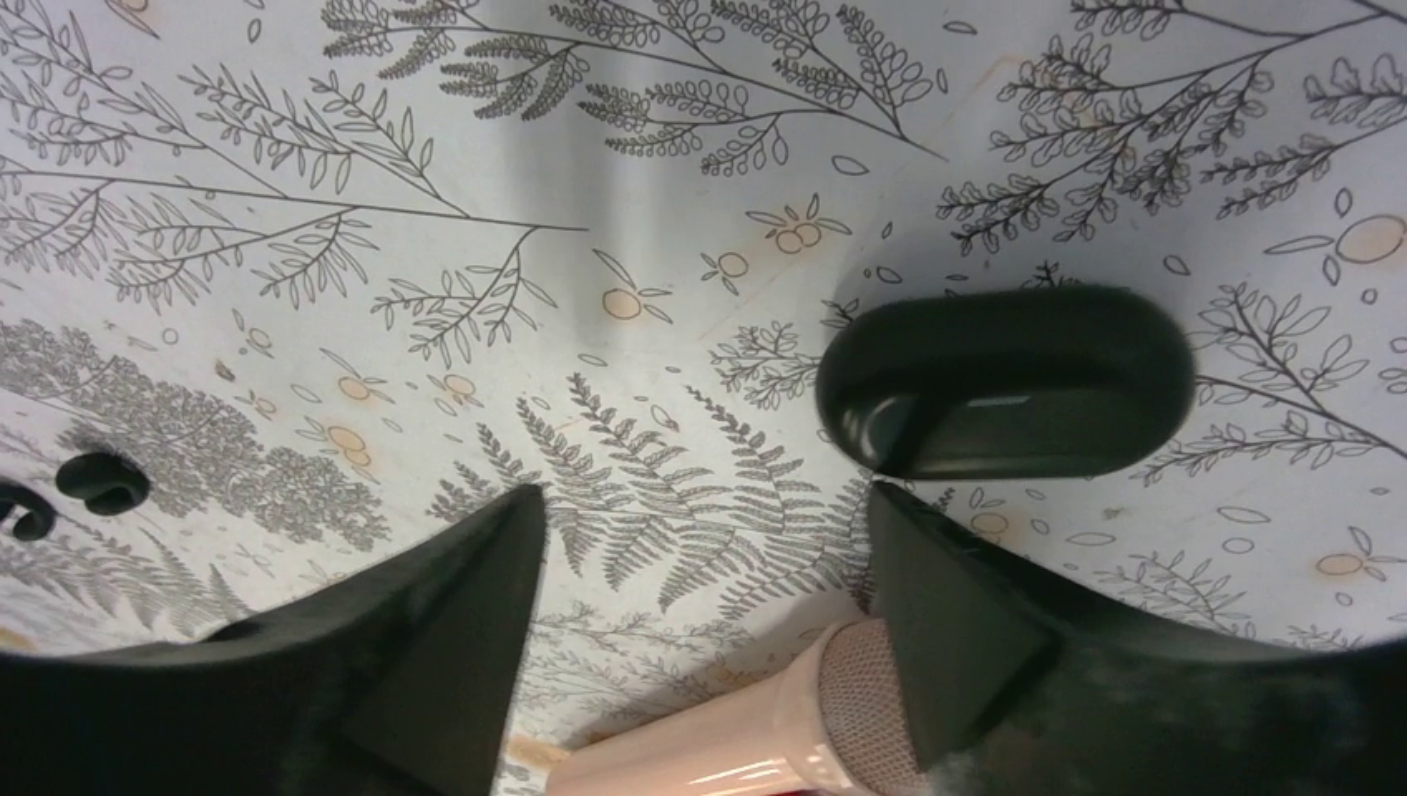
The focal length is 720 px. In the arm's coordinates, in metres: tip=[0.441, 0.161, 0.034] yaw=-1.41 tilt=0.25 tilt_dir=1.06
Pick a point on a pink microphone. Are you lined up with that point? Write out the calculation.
Pink microphone: at (798, 733)
Where the gripper would land: (731, 404)
Offset right in the picture ≈ 0.026 m
Offset up in the picture ≈ -0.086 m
Picture right, in the arm's axes = (cos(yaw), sin(yaw)) = (cos(-1.41), sin(-1.41)) = (0.160, -0.987)
Picture up, in the arm's axes = (-sin(yaw), cos(yaw)) = (0.987, 0.160)
Move = offset right × picture right + offset up × picture up = 0.026 × (0.160, -0.987) + (-0.086) × (0.987, 0.160) = (-0.081, -0.039) m
Goal = tip + move = (0.441, 0.161) + (-0.081, -0.039) = (0.360, 0.122) m
Length of the move = √((-0.081)² + (-0.039)²) = 0.090 m
Lined up (within 0.02 m)? 0.090 ≥ 0.02, so no
